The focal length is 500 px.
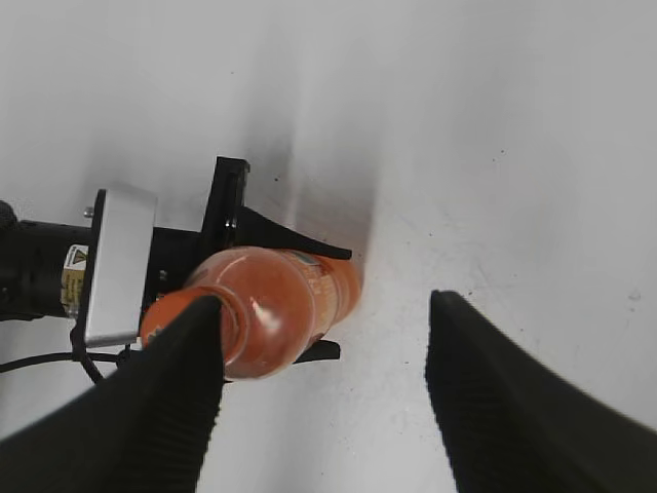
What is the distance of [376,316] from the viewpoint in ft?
1.267

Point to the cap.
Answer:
(164, 316)

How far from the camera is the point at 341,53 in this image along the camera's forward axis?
1.294 feet

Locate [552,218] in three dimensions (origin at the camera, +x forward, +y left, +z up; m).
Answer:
(0.363, -0.159, 0.007)

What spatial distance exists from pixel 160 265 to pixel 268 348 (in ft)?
0.331

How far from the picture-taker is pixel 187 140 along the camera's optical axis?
1.367 feet

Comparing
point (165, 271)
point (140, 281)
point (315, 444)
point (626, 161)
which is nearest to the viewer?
point (140, 281)

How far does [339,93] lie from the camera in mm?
394

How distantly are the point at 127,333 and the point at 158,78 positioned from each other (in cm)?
27.4

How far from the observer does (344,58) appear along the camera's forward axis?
0.394 metres

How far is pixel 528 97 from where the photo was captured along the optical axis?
1.205 ft

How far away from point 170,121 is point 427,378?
36.1cm

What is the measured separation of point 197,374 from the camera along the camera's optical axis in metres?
0.099

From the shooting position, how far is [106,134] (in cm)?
43.0

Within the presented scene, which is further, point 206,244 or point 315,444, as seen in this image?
point 315,444

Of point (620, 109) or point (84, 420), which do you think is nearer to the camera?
point (84, 420)

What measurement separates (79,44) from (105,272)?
0.311m

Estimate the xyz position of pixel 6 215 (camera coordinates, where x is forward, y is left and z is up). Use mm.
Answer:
(285, 182, 7)

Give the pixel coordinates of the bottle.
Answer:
(282, 308)
